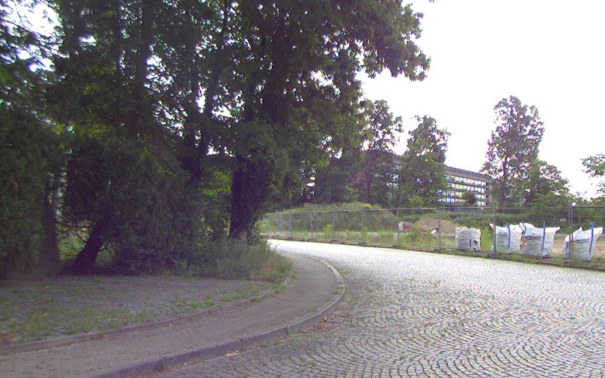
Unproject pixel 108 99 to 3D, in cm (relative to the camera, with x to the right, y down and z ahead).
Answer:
(-458, -202, 1226)

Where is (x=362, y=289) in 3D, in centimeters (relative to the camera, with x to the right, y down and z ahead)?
(137, 221, 1150)

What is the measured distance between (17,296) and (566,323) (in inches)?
351

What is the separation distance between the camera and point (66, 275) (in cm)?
1142

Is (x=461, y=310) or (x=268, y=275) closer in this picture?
(x=461, y=310)

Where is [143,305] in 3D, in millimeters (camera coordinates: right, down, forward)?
(-2510, 1764, 7988)

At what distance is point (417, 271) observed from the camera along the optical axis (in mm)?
14403

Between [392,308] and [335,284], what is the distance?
2.59 meters

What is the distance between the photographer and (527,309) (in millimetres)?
8543

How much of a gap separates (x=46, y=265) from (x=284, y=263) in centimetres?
619

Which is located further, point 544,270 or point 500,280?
point 544,270

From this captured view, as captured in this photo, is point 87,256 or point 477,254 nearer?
point 87,256

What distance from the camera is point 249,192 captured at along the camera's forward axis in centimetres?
1927

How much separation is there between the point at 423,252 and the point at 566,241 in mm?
5436

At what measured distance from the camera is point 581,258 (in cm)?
1785

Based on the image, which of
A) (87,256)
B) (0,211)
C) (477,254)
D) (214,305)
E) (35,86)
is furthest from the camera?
(477,254)

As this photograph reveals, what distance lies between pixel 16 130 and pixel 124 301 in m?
3.93

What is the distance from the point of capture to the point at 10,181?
9.55 metres

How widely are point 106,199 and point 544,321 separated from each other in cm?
921

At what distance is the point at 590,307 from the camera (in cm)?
879

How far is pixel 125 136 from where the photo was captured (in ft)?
41.1

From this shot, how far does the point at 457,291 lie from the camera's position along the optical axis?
10.8 meters

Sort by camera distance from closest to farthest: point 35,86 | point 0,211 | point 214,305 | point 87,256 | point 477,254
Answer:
point 214,305
point 0,211
point 35,86
point 87,256
point 477,254
